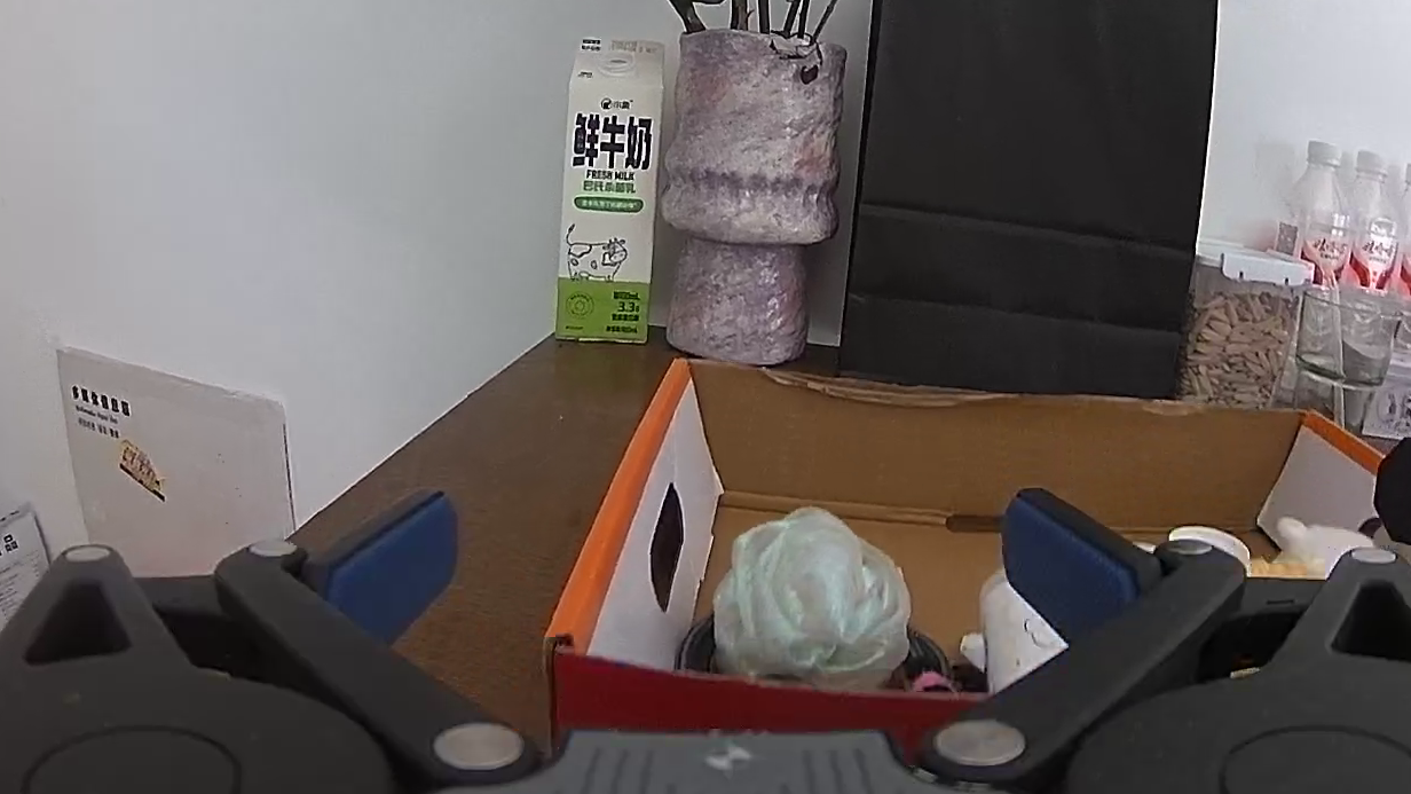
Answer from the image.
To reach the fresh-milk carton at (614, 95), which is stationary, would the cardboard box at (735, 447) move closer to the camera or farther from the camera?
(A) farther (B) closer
A
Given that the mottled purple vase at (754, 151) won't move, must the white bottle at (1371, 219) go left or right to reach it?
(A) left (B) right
A
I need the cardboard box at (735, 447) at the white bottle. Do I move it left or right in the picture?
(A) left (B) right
B
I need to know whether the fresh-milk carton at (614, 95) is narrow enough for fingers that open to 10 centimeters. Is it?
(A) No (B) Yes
B
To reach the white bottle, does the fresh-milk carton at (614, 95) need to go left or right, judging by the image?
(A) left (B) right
B
